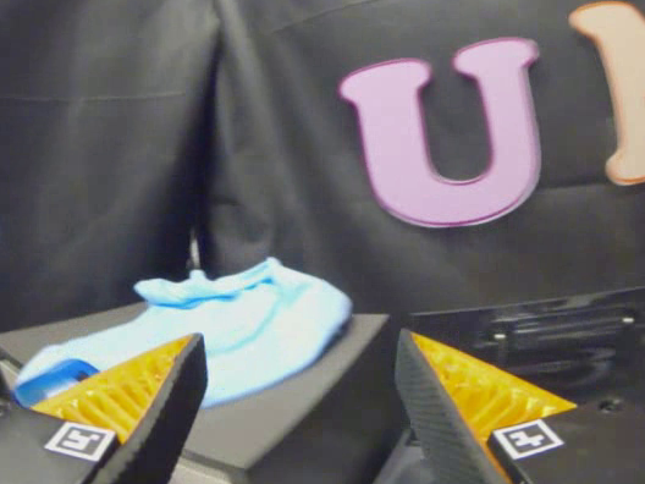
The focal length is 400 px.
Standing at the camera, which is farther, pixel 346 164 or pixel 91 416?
pixel 346 164

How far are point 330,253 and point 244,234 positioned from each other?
0.162m

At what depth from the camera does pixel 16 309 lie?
42.6 cm

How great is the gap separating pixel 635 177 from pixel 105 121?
77.9 cm

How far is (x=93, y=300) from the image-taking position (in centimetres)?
53.1

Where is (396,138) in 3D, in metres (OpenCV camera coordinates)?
(0.113, -0.176, 0.577)

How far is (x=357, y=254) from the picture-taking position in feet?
2.206

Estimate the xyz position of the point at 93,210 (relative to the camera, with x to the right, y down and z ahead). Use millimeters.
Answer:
(-336, -41, 521)

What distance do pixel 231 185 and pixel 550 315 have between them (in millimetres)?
565

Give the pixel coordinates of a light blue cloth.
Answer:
[242, 318]

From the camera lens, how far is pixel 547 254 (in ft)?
1.725

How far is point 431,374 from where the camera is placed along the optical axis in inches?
4.63

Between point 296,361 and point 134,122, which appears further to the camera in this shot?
point 134,122

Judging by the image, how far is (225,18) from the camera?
2.084 feet

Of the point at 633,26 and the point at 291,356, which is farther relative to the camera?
the point at 633,26

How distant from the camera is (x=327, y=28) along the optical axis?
1.872 ft

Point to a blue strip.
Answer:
(55, 379)

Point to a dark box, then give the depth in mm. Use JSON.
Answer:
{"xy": [303, 422], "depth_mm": 227}

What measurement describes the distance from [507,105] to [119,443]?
0.570m

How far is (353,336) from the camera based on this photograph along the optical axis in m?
0.355
